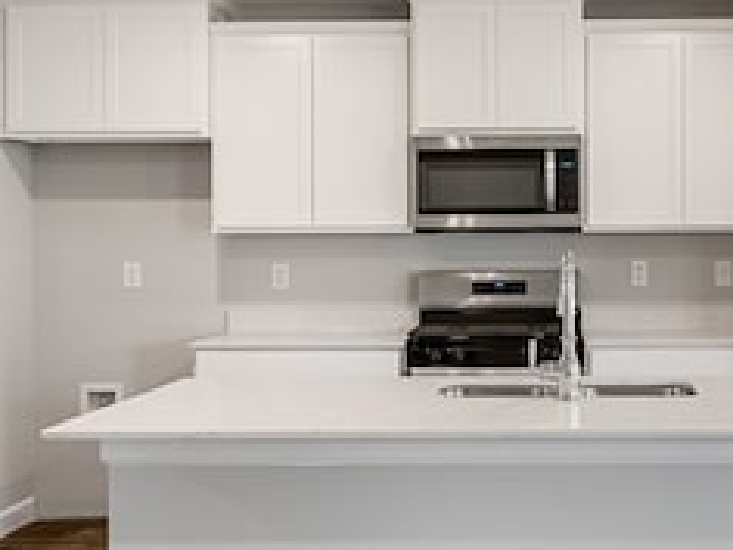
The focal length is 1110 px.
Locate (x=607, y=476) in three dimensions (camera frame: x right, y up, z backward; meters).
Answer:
(0.57, -0.48, -2.59)

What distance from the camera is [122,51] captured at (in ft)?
16.5

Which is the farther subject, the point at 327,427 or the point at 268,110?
the point at 268,110

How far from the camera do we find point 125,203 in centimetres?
541

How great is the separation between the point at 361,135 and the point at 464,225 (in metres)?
0.61

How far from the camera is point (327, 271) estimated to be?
5315 mm

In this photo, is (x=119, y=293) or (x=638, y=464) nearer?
(x=638, y=464)

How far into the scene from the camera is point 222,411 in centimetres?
268

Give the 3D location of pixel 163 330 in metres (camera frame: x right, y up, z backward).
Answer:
(-0.92, -0.26, -5.40)

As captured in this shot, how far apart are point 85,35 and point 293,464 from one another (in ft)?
9.75

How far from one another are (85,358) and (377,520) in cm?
305

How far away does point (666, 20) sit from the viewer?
184 inches

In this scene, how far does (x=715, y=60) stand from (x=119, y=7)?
2593 mm

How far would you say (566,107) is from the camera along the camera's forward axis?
467cm

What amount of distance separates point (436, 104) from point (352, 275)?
98 centimetres

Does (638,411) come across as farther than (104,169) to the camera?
No

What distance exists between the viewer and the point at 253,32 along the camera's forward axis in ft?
16.4

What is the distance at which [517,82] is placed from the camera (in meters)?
4.69

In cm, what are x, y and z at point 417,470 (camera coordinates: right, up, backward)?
(13, -46, -266)

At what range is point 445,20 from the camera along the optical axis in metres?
4.72

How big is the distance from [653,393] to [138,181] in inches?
122
